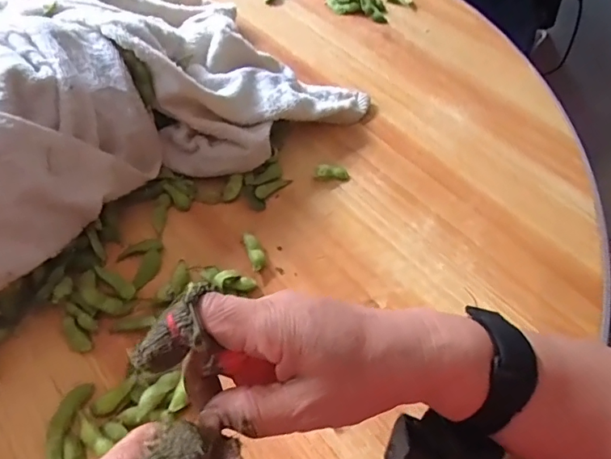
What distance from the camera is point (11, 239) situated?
320mm

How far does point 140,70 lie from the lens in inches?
16.23

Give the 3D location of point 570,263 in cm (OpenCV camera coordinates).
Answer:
(23.4, 3.0, 43.0)

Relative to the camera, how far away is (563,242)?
0.45 meters

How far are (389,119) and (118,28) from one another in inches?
11.16

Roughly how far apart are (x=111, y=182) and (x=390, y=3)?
0.52m

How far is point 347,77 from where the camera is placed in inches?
22.72

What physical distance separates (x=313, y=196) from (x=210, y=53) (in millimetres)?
180

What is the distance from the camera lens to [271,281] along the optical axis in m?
0.40

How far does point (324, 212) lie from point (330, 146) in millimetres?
91

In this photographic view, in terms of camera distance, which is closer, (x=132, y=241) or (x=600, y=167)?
(x=132, y=241)

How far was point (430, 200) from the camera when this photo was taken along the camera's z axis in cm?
46.7

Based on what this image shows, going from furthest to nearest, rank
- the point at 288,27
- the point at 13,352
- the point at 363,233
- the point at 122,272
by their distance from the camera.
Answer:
the point at 288,27 > the point at 363,233 > the point at 122,272 > the point at 13,352

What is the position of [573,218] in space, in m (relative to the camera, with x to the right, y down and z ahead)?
(0.256, -0.010, 0.467)

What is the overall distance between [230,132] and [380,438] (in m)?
0.27

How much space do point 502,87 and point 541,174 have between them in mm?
147

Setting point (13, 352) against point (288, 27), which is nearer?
point (13, 352)

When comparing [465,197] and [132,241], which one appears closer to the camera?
[132,241]

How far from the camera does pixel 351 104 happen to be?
526 millimetres

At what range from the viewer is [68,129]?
13.95 inches

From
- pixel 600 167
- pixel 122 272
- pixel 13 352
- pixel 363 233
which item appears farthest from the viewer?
pixel 600 167

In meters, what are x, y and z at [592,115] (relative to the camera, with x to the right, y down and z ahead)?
(0.677, -0.270, 1.156)

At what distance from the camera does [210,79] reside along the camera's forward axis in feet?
1.48
